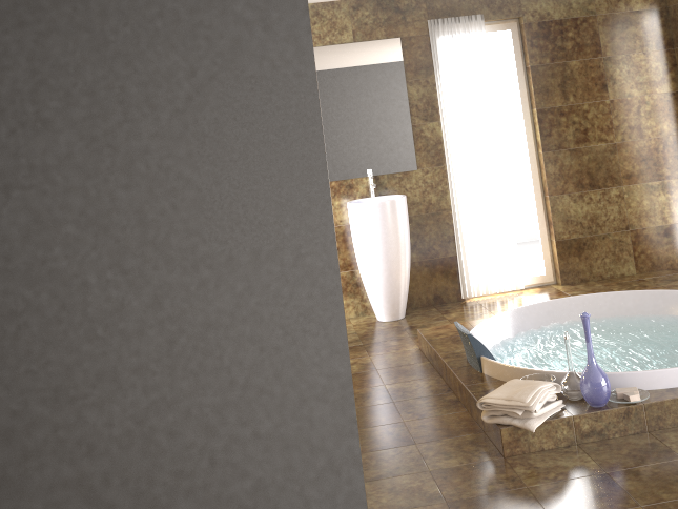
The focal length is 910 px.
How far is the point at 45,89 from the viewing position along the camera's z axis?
3330 millimetres

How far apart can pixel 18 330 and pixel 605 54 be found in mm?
5529

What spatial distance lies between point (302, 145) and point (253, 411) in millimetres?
969

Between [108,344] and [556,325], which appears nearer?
[108,344]

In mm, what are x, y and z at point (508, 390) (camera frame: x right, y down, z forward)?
(783, 603, 4482)

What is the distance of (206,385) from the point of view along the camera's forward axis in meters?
3.53

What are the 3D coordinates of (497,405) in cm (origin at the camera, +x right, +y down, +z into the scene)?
(71, 65, 434)

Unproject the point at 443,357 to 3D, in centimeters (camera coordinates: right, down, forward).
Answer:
(60, 57, 556)

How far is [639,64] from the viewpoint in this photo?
7.43 metres

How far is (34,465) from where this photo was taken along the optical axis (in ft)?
11.5

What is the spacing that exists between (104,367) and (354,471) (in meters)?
0.98

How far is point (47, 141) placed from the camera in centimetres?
336

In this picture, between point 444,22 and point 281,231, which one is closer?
point 281,231

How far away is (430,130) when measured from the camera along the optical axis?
7337 mm

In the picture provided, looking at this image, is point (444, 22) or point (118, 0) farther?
point (444, 22)

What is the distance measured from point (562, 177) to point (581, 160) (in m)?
0.21

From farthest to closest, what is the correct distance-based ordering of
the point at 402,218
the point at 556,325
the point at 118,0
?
the point at 402,218, the point at 556,325, the point at 118,0

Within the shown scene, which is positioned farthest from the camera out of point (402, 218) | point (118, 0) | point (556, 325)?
point (402, 218)

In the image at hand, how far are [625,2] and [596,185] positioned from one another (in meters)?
1.55

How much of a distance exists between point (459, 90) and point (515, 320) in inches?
82.5

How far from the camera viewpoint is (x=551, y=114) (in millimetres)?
7413

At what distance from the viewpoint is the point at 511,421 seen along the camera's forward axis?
4322 mm

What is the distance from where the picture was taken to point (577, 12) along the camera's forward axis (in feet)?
24.0
